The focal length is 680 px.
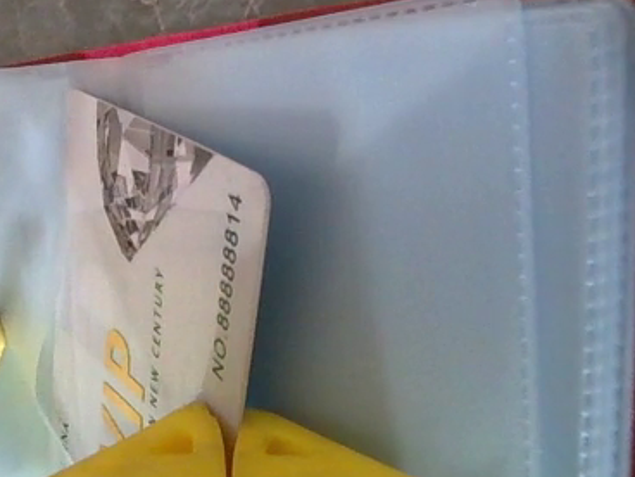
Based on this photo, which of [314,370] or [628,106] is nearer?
[628,106]

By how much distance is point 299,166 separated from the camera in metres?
0.083

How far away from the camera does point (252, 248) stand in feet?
0.258

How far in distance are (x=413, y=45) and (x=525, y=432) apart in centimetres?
4.2

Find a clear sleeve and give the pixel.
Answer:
[401, 251]

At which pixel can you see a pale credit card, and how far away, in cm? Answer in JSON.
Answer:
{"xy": [168, 268], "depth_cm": 9.2}

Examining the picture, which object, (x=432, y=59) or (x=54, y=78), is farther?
(x=54, y=78)

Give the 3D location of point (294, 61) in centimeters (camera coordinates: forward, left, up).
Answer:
(8.1, 0.3, 2.1)

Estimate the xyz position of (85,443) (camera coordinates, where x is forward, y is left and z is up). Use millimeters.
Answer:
(118, 41, -36)

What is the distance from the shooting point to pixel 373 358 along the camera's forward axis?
0.082 m

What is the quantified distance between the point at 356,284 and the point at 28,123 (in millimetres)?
69

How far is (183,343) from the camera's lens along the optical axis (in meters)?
0.092

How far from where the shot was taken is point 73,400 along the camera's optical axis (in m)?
0.118

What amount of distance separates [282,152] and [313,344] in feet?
0.081

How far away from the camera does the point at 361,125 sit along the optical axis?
7.7 cm

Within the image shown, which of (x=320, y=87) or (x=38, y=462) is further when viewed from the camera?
(x=38, y=462)

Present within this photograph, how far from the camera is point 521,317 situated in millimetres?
71

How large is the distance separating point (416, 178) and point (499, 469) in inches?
1.26

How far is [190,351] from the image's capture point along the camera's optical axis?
0.298ft
